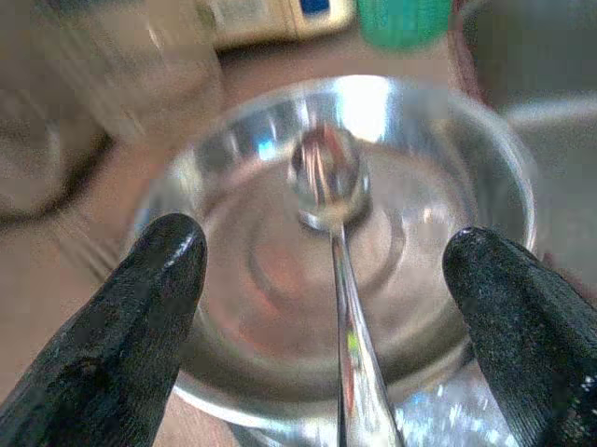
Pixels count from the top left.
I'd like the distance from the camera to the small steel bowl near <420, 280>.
14.6 cm
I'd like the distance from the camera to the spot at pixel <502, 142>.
15.0 cm
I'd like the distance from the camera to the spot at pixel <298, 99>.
19.1 cm
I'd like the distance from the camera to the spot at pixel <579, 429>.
5.7 cm
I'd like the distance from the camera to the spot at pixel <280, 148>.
20.1 cm
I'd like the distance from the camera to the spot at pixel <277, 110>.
19.4 cm
